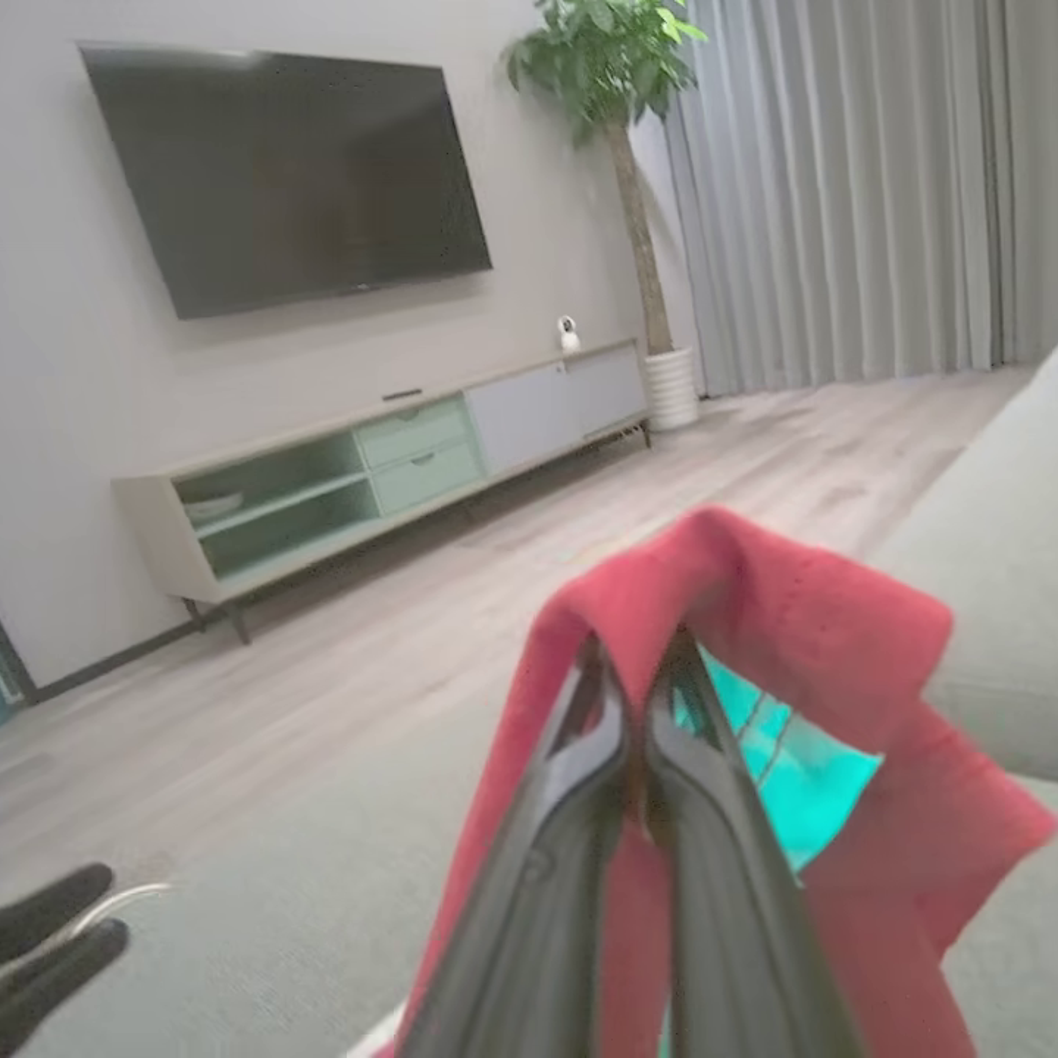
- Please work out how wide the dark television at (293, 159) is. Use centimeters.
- 75.0cm
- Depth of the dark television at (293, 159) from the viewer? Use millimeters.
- 2289mm
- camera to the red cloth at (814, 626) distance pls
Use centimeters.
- 9.2cm
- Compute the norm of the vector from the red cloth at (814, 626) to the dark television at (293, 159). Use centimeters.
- 282.5cm
